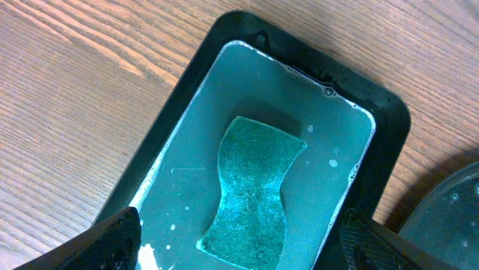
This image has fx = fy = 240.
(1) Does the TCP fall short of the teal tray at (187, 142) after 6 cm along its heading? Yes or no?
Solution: yes
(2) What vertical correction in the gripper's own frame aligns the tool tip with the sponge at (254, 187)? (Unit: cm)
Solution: 5.1 down
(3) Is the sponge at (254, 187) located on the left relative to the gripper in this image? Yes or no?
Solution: no
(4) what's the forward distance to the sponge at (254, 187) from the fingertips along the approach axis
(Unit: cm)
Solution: 8.7
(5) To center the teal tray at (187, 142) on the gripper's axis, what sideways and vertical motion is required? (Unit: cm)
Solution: 4.9 to the left, 3.2 down
